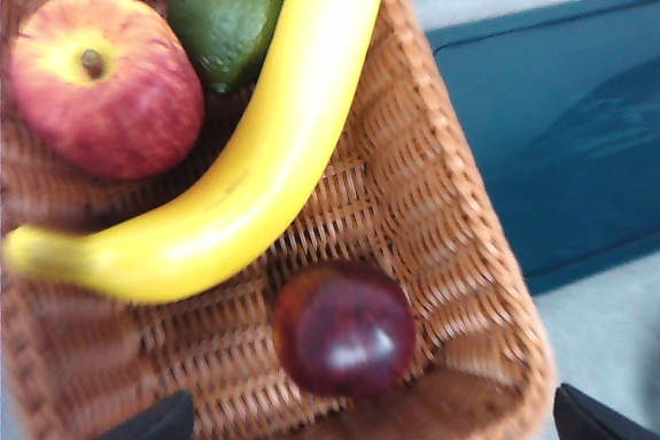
Q: In which direction, right or left, would the green fruit near (228, 36) travel across the frame if it were brought toward the middle? Answer in JSON.
A: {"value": "right"}
Q: In a Ken Burns effect going from the green fruit near (228, 36) to the red apple near (103, 86), does the view drift right or left? Answer in JSON.
A: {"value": "left"}
Q: To carry something from the red apple near (103, 86) over to the banana near (228, 197), which direction in the camera image does the arm travel, left or right? Answer in JSON.
A: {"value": "right"}
Q: Looking from the bottom of the picture upward, is the plum near (342, 329) seen earlier than the green fruit near (228, 36)? Answer in JSON.
A: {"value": "yes"}
Q: Rotate the picture so its left edge becomes the top. Is the plum near (342, 329) now below or above the banana near (228, 197)? Answer in JSON.
A: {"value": "below"}
